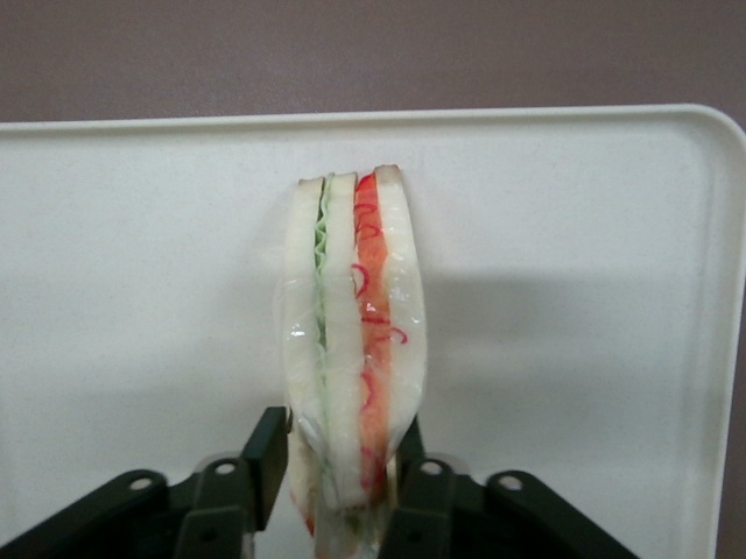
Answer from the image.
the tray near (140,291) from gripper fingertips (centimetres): 12.3
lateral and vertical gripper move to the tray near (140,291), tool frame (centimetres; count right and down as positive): (-10.0, -4.0)
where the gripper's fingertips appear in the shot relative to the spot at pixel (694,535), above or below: above
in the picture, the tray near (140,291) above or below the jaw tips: above
